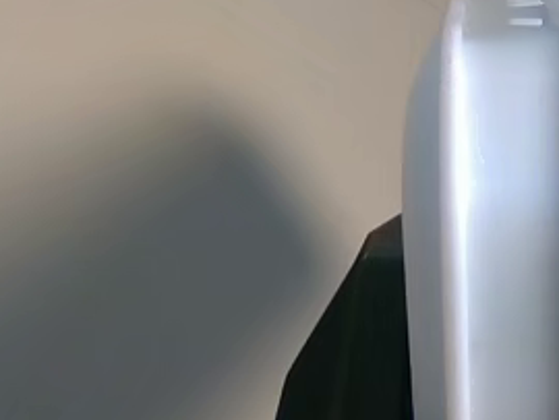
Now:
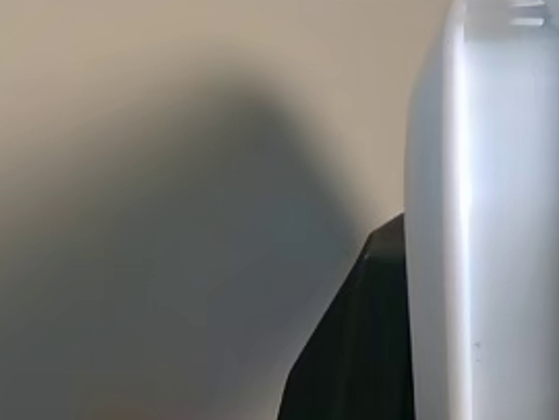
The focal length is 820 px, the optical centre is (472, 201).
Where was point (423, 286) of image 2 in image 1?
on the gripper
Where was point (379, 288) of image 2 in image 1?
on the gripper
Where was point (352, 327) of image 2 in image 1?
on the gripper
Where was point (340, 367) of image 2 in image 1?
on the gripper
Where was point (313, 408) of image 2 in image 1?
on the gripper
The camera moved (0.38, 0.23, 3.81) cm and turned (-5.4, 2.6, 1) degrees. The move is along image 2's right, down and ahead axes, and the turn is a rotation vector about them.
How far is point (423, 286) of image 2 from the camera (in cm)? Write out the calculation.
Same point in image 1: it moves with the camera, so can't triangulate
Depth by eye ≈ 7.3 cm
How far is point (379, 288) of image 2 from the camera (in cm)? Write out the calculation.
Same point in image 1: it moves with the camera, so can't triangulate
Depth by eye ≈ 9.1 cm
